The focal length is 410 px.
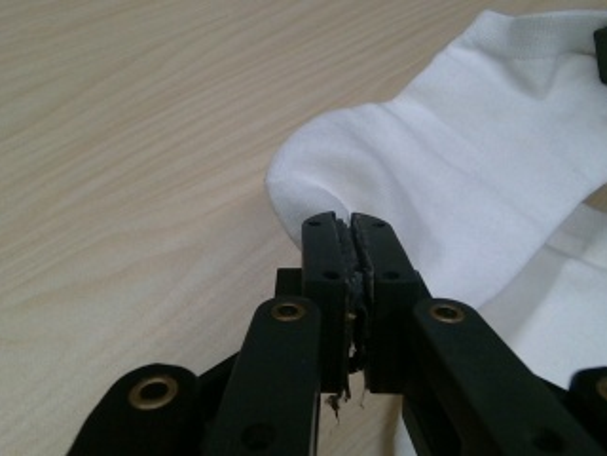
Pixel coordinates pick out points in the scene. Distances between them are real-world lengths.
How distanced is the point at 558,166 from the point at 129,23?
249 mm

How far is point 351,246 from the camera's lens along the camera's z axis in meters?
0.094

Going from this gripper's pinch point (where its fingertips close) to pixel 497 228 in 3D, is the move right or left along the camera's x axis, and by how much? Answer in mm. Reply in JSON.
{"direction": "right", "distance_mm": 53}

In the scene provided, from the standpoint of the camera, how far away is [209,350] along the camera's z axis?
0.150 metres

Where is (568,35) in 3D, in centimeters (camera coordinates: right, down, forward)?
(10.4, -7.6, 15.9)

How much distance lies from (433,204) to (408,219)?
0.016 m

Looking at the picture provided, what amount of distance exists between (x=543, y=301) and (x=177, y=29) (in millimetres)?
249

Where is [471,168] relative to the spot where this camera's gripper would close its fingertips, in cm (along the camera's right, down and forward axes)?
(5.0, -2.9, 3.6)

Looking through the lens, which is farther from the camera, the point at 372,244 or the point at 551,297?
the point at 551,297

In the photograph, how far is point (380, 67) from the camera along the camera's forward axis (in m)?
0.248

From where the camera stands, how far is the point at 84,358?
145 millimetres

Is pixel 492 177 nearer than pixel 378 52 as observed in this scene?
Yes

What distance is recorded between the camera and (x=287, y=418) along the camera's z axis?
50 millimetres

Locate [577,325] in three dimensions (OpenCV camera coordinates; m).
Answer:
(0.111, 0.040, 0.164)

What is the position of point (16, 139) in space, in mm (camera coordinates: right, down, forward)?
(-137, -42, 197)

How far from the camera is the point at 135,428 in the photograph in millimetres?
53

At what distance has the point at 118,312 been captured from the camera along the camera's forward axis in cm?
15.5

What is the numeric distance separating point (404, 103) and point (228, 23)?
156 millimetres

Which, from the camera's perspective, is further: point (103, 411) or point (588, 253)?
point (588, 253)

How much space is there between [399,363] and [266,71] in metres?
0.202

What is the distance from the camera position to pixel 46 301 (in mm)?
156

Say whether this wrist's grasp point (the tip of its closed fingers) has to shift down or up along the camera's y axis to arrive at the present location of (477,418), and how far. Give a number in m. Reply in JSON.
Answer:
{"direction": "down", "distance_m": 0.016}

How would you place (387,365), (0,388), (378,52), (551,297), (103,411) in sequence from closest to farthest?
(103,411)
(387,365)
(0,388)
(551,297)
(378,52)

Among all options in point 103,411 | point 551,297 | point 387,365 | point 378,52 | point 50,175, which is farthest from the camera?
point 378,52

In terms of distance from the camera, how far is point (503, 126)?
16.1 centimetres

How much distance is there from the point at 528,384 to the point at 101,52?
0.264 metres

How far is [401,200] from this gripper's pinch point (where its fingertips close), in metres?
0.026
